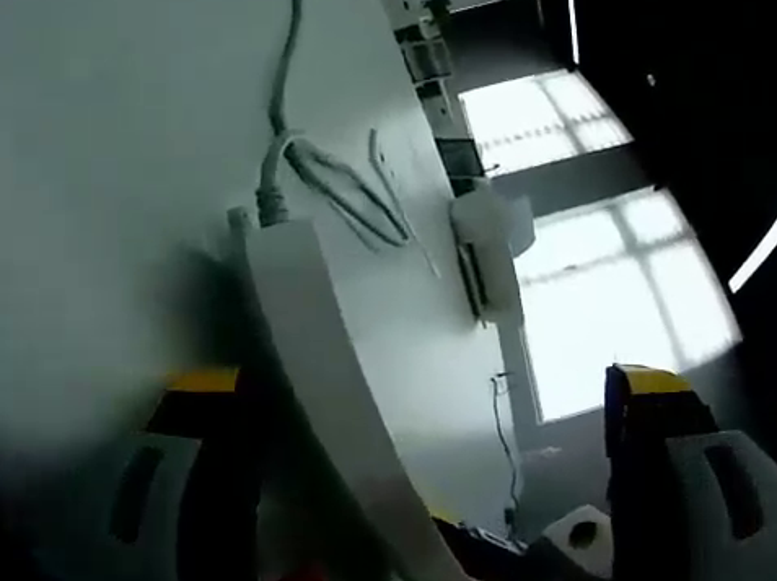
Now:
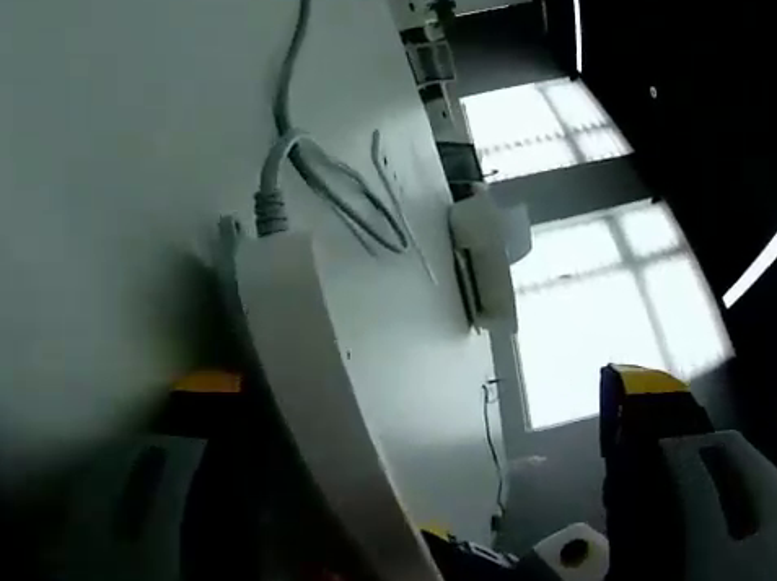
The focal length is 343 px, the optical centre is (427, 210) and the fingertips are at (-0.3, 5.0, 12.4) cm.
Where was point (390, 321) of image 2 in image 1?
[394, 317]
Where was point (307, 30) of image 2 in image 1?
[299, 33]
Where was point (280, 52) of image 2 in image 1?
[275, 56]
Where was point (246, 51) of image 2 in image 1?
[242, 57]
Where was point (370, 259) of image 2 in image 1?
[371, 255]
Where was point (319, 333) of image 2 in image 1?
[330, 320]
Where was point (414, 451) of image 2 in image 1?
[425, 447]
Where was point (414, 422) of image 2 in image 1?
[423, 418]
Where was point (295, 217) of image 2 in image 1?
[295, 209]
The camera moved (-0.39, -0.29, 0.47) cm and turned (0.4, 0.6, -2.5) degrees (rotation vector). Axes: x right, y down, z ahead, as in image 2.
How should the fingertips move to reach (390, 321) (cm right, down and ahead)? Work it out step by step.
Match in image 1: (394, 317)
Lens distortion: small
Corrected for the turn = (394, 317) rotated by (-0.4, -0.6, 2.5) degrees = (386, 318)
Parallax in x = 386 - 390 = -4 px, too small to triangulate
Depth: about 30.1 cm
Right of the camera: about -3.4 cm
Down from the camera: about 10.2 cm
Offset = (right, down, depth) - fingertips = (-3.4, 10.2, 30.1) - (-0.3, 5.0, 12.4) = (-3.1, 5.2, 17.7) cm
Between the fingers? no
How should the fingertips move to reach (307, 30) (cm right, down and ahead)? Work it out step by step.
Match in image 1: (299, 33)
Lens distortion: too large to triangulate
Depth: about 23.1 cm
Right of the camera: about -9.5 cm
Down from the camera: about -14.2 cm
Offset = (right, down, depth) - fingertips = (-9.5, -14.2, 23.1) - (-0.3, 5.0, 12.4) = (-9.2, -19.2, 10.7) cm
Between the fingers? no
